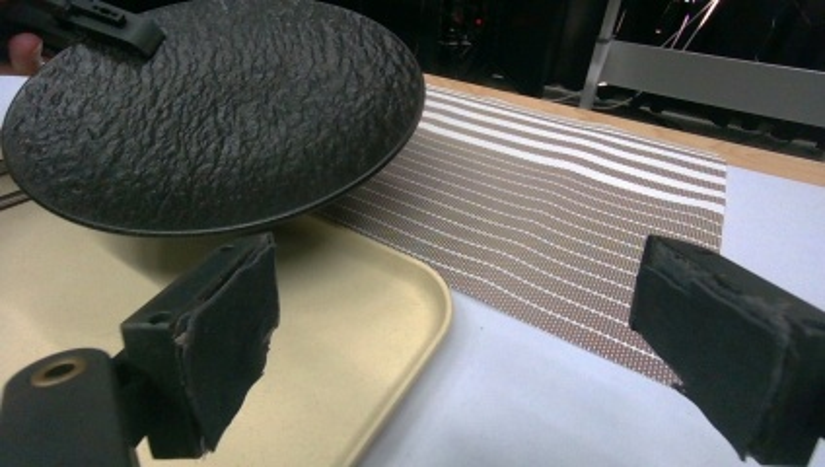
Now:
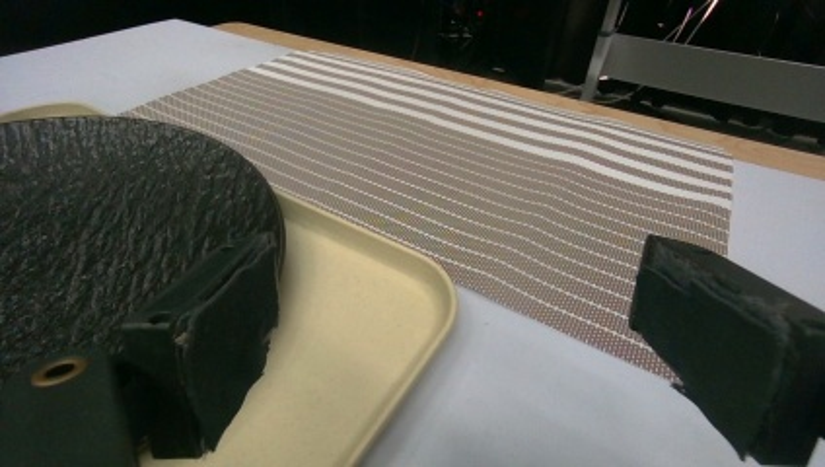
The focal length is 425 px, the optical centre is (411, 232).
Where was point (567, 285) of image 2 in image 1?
[561, 289]
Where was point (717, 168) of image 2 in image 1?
[711, 174]
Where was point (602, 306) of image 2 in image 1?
[596, 310]
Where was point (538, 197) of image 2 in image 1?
[533, 203]
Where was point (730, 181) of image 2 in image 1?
[725, 187]
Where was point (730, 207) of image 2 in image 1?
[724, 212]
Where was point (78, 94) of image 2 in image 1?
hidden
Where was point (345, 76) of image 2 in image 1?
hidden
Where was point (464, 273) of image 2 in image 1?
[460, 278]
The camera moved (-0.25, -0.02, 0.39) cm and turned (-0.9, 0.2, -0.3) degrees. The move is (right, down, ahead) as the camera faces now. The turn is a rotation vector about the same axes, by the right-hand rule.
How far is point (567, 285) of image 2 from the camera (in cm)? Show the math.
Match in image 1: (561, 289)
Lens distortion: small
Corrected for the turn = (561, 289) rotated by (0.9, -0.2, 0.3) degrees = (559, 283)
Shift in x = 559 - 567 = -8 px, too small to triangulate
Depth ~ 21.3 cm
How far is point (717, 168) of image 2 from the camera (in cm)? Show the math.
Match in image 1: (711, 174)
Lens distortion: small
Corrected for the turn = (711, 174) rotated by (0.9, -0.2, 0.3) degrees = (710, 169)
Shift in x = 710 - 717 = -7 px, too small to triangulate
Depth ~ 30.6 cm
